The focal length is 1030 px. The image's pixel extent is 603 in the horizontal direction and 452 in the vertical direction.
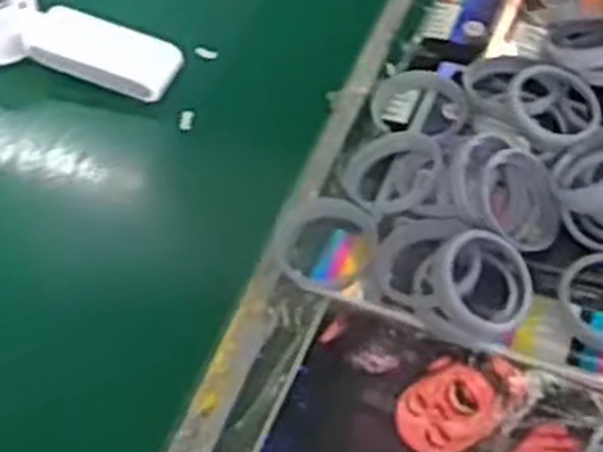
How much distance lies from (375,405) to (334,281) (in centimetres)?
7.7

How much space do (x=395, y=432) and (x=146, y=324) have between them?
0.979 ft

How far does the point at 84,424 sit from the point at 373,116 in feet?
1.04

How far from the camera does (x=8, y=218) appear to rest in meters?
0.73

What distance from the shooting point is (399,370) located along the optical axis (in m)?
0.56

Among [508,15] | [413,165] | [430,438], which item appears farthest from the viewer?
[508,15]

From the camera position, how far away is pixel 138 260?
78.6 cm

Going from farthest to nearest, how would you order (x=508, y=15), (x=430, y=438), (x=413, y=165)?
(x=508, y=15)
(x=413, y=165)
(x=430, y=438)

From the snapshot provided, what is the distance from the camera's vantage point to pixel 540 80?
0.65m

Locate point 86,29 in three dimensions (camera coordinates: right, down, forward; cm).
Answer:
(-15.2, -13.9, 72.3)

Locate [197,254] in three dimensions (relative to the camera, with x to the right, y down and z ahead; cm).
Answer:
(-8.0, 2.2, 80.2)

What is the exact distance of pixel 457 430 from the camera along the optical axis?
0.55m

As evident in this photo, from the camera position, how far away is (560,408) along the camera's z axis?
550 mm

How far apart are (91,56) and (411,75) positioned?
8.80 inches

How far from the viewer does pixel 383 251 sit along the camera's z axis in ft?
1.97

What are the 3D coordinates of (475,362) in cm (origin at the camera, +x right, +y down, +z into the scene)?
(9.5, 7.4, 56.9)

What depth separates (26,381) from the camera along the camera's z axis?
74.0 cm

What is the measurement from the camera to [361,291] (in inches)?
23.24

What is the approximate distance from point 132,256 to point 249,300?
0.683 feet

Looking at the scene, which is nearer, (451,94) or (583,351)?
(583,351)

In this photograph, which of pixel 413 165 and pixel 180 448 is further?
pixel 413 165

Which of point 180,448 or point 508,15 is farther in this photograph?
point 508,15

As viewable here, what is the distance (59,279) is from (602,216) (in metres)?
0.39
